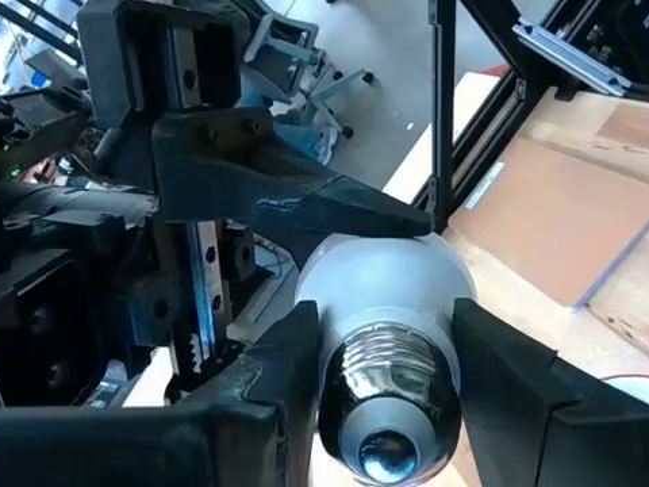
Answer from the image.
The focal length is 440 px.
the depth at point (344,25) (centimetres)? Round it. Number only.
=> 348
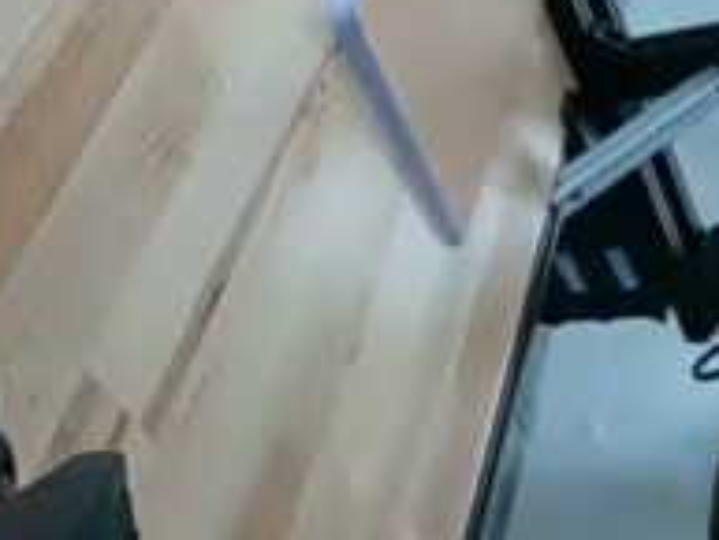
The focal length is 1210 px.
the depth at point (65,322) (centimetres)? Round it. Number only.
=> 40
